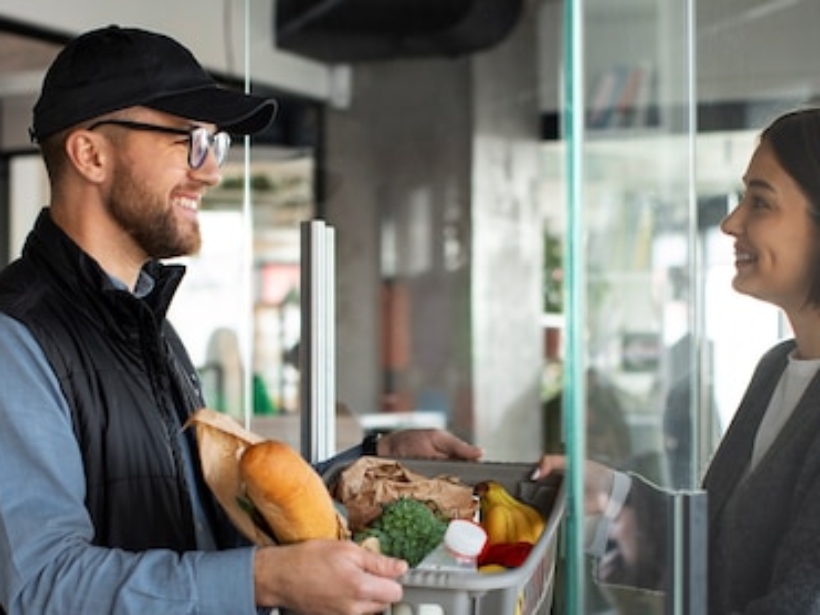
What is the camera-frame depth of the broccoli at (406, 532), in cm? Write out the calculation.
Opposite edges: (353, 538), (447, 521)
True span across the view ≈ 8.7 cm
Span in pixels = √((447 − 353)² + (538 − 521)²) = 96 px
Focal length ≈ 1680 px
Depth = focal length × true span ÷ span in pixels = 1680 × 8.7 ÷ 96 = 152.2 cm
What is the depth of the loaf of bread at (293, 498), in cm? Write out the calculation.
Opposite edges: (261, 440), (326, 540)
True span across the view ≈ 10.8 cm
Span in pixels = √((326 − 261)² + (540 − 440)²) = 119 px
Depth = focal length × true span ÷ span in pixels = 1680 × 10.8 ÷ 119 = 152.5 cm
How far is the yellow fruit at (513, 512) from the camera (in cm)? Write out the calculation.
Opposite edges: (476, 490), (541, 535)
True span across the view ≈ 7.7 cm
Span in pixels = √((541 − 476)² + (535 − 490)²) = 79 px
Depth = focal length × true span ÷ span in pixels = 1680 × 7.7 ÷ 79 = 163.7 cm
